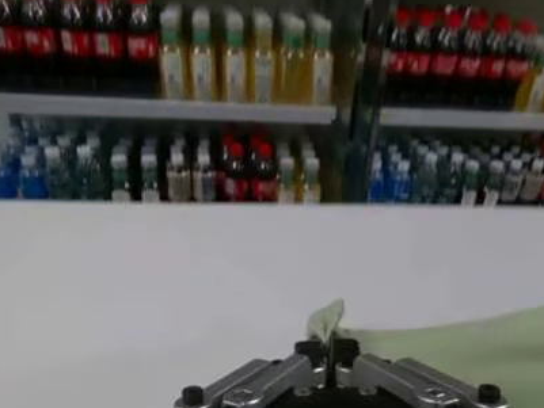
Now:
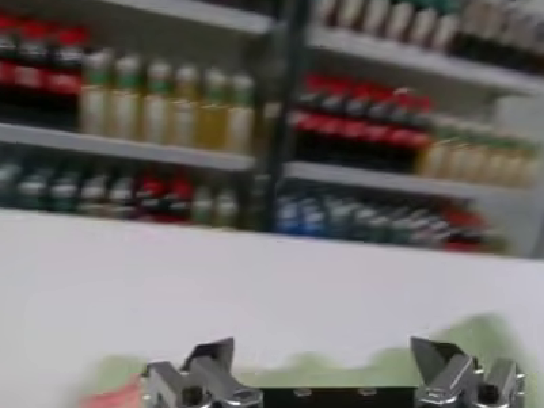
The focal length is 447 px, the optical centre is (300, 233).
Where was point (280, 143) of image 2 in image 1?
[367, 89]
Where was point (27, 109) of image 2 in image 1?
[105, 79]
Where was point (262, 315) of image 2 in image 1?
[451, 308]
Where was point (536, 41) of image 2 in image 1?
out of view
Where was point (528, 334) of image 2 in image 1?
out of view
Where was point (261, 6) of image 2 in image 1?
out of view
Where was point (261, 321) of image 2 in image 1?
[454, 317]
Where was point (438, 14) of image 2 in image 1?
out of view
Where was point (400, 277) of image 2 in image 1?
out of view
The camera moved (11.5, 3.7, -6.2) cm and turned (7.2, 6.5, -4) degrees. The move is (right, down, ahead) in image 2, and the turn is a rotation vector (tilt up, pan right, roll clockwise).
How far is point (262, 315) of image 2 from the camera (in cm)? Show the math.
In image 1: (451, 308)
Lens distortion: small
Corrected for the turn = (451, 308) rotated by (-7.2, -6.5, 4) degrees = (393, 373)
Shift in x = 393 - 262 = 131 px
Pixels from centre = 393 - 300 = 93 px
Depth = (focal length · move right - pixels from centre · move ahead) / shift = (447 · 11.5 - 93 · (-6.2)) / 131 = (5140.5 - (-576.6)) / 131 = 5717.1 / 131 = 43.6 cm
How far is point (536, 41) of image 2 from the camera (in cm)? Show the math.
In image 1: out of view, so can't triangulate
Depth by eye ≈ 137.4 cm
